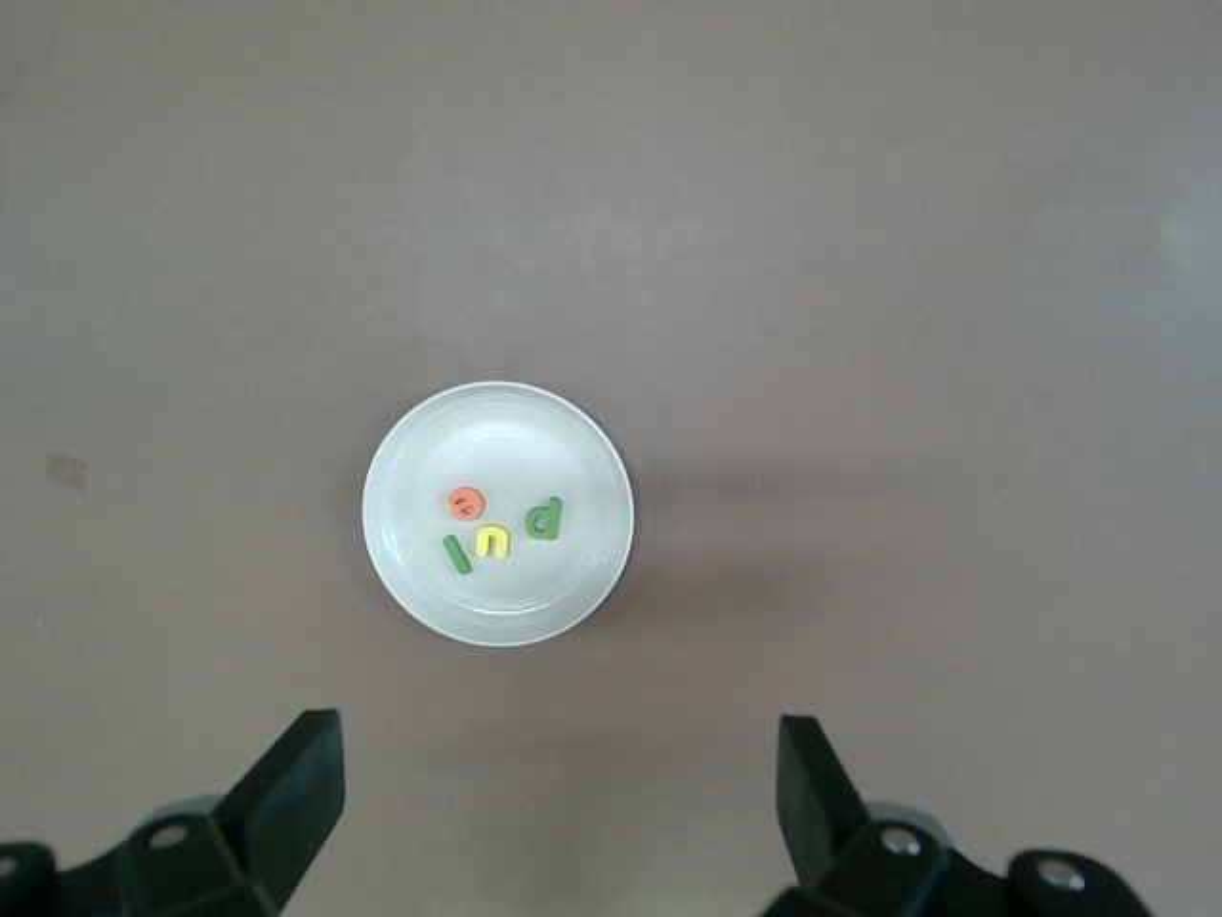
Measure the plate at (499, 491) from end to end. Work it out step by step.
Actual span ~ 19.7 cm
Endpoints: (363, 513), (632, 513)
Apparent span = 632 - 363 = 269 px
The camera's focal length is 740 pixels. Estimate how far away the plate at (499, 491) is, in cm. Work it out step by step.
Distance = focal length * actual span / apparent span = 740 * 19.7 / 269 = 54.2 cm
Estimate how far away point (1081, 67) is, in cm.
52.0
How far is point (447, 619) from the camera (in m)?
0.556
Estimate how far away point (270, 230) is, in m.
0.533
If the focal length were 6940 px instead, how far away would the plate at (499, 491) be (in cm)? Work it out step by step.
Distance = focal length * actual span / apparent span = 6940 * 19.7 / 269 = 508.2 cm
